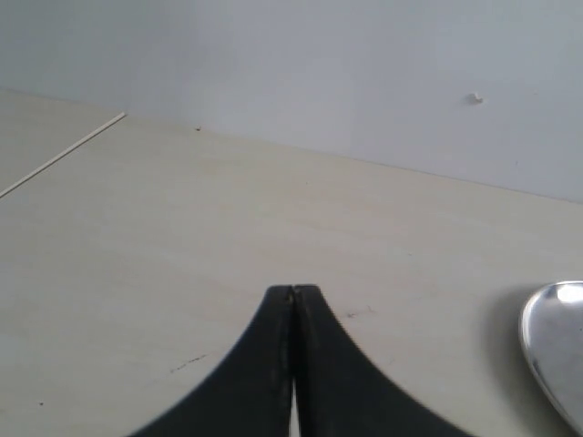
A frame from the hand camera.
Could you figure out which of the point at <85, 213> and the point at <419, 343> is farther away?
the point at <85, 213>
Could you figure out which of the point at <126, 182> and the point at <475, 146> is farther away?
the point at <475, 146>
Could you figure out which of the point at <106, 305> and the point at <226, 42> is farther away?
the point at <226, 42>
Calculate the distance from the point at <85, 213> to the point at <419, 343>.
around 360 mm
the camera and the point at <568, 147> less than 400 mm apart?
no
